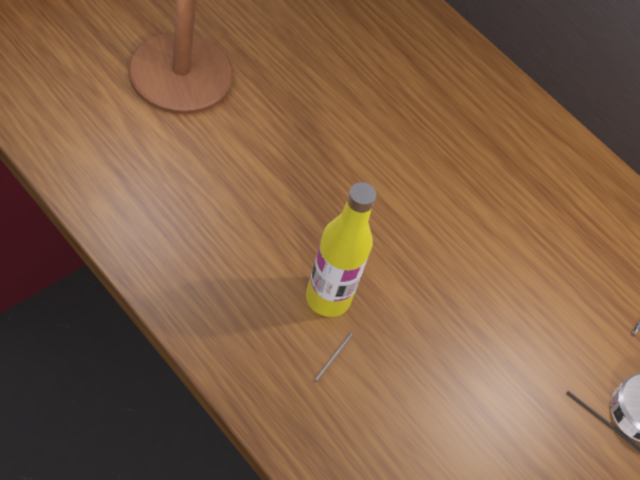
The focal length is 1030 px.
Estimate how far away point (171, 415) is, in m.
2.164
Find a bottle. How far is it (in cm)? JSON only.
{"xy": [342, 254], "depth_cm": 121.1}
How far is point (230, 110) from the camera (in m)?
1.489
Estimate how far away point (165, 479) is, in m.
2.087
